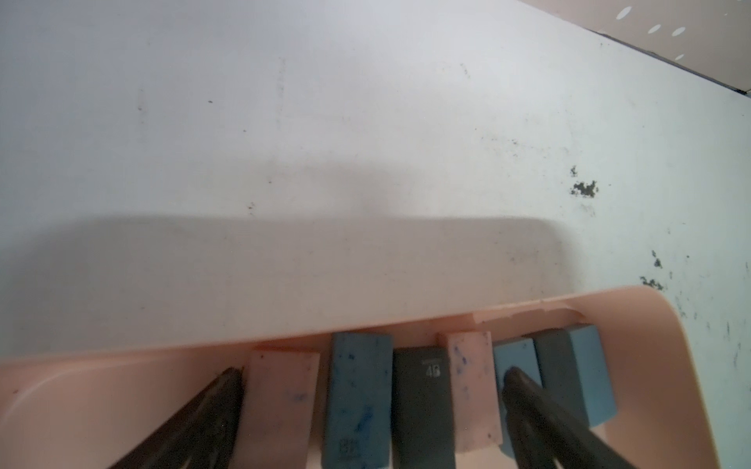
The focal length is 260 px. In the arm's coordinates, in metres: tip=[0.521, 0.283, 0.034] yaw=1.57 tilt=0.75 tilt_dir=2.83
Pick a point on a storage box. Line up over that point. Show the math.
Storage box: pixel (81, 406)
Going straight down, the gripper lands at: (368, 376)
Gap right in the image ~ -0.092 m
Gap up in the image ~ -0.004 m
Image right, in the arm's axes = (cos(yaw), sin(yaw)) = (cos(1.57), sin(1.57)) = (0.001, 1.000)
Image up, in the arm's axes = (-sin(yaw), cos(yaw)) = (-1.000, 0.001)
Move = gap right * image right + gap up * image up = -0.092 * (0.001, 1.000) + (-0.004) * (-1.000, 0.001) = (0.004, -0.092) m
New position = tip + move = (0.521, 0.283) + (0.004, -0.092) = (0.525, 0.191) m
Length of the move = sqrt(0.004**2 + (-0.092)**2) = 0.092 m
Already lined up (within 0.02 m)? 0.092 >= 0.02, so no
